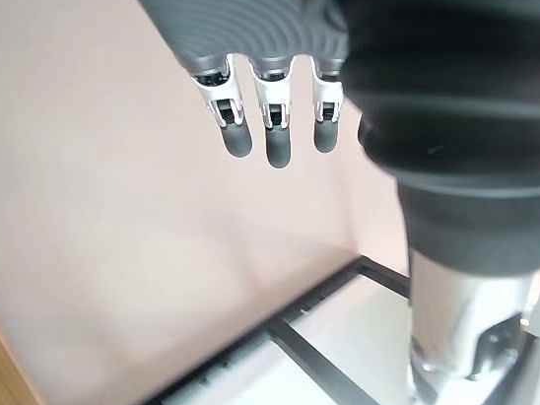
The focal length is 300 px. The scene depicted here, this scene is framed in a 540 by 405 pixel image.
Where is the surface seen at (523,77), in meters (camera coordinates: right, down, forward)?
(0.040, -0.020, 0.043)

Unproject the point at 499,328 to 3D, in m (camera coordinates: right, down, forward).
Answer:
(0.052, 0.029, 0.064)

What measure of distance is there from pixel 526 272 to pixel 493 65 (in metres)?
0.042

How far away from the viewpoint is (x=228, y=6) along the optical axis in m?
0.062

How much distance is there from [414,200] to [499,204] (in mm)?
15

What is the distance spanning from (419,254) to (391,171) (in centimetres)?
2.3

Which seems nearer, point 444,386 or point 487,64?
point 487,64

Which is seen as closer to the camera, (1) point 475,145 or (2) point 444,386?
(1) point 475,145

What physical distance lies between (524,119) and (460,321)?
0.046 metres

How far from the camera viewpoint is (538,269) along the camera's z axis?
58 mm

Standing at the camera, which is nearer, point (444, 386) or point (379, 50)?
point (379, 50)

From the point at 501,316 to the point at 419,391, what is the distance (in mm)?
40

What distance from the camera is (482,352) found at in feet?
0.222

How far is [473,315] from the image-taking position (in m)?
0.064

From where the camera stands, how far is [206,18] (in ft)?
0.217

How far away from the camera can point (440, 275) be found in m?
0.065

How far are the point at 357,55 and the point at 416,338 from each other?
73 millimetres

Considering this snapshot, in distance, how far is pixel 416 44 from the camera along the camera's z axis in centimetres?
4.9

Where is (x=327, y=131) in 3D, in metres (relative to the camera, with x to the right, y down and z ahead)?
(0.035, -0.042, 0.174)

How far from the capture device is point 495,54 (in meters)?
0.044

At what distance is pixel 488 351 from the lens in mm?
67
